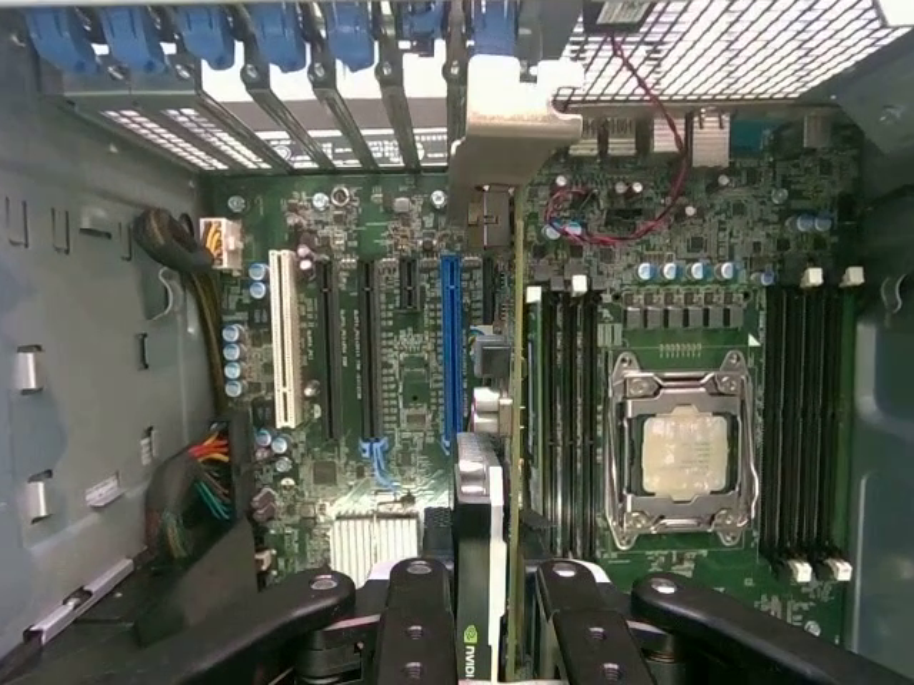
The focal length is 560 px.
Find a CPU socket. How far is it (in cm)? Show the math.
Location: (683, 448)
Opposite edges: (678, 371), (682, 531)
Size in the image = √((682 − 678)² + (531 − 371)²) = 160 px
Physical size ≈ 8.3 cm
Distance from the camera = focal length × physical size / size in the image = 560 × 8.3 / 160 = 29.1 cm
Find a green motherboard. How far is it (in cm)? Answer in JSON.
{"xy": [387, 357], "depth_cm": 28.5}
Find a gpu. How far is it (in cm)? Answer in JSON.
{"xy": [479, 478], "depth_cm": 13.1}
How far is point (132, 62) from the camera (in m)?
0.159
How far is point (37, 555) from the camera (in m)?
0.166
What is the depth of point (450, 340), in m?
0.282
